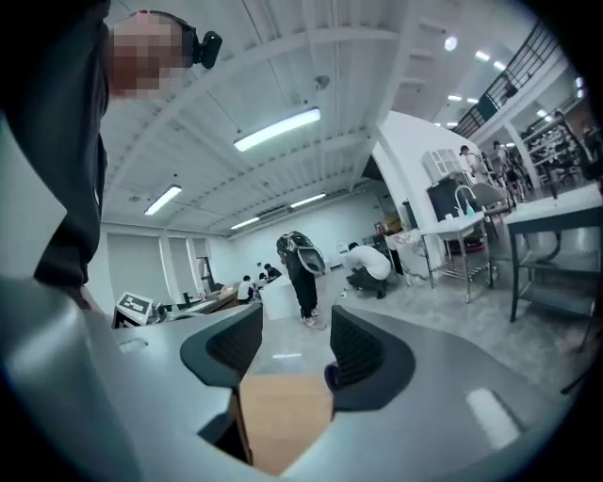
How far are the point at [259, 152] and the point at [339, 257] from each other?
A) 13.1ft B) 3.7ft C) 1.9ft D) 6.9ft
A
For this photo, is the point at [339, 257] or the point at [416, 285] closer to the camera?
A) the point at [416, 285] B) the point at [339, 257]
A
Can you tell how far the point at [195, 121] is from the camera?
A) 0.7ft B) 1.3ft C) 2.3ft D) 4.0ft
D
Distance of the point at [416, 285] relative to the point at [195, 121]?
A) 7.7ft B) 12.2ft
B
